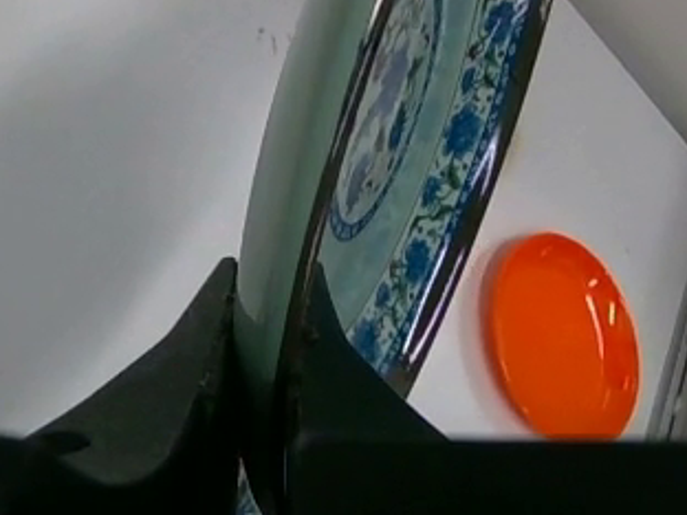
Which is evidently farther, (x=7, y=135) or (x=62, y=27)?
(x=62, y=27)

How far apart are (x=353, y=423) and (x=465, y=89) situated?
139 millimetres

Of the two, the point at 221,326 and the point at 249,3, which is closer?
the point at 221,326

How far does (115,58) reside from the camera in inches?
18.16

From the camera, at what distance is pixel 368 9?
94mm

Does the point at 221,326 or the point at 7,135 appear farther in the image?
the point at 7,135

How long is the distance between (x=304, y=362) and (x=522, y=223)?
556 millimetres

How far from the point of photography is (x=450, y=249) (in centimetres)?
22.1

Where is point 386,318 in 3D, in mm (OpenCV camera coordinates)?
(10, 14, 207)

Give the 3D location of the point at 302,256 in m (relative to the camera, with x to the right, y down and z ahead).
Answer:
(-0.005, 0.000, 0.099)

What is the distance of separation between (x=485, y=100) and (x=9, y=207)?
0.276 m

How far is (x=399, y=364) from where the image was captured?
0.213m

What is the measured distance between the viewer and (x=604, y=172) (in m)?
0.717

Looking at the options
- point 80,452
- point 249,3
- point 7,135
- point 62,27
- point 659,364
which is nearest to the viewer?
point 80,452

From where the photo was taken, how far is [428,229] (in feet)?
0.701

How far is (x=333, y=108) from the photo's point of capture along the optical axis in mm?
95

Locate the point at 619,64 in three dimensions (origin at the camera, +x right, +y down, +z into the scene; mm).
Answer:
(248, -173, 774)

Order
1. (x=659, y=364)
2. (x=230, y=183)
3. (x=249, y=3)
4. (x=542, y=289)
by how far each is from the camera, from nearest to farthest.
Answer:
(x=230, y=183), (x=249, y=3), (x=542, y=289), (x=659, y=364)

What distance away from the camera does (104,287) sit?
429 millimetres

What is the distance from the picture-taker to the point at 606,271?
65.3 cm

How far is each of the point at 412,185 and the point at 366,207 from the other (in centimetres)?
2.3

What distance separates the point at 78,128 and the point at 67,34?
0.054m

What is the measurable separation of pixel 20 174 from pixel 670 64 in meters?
0.600
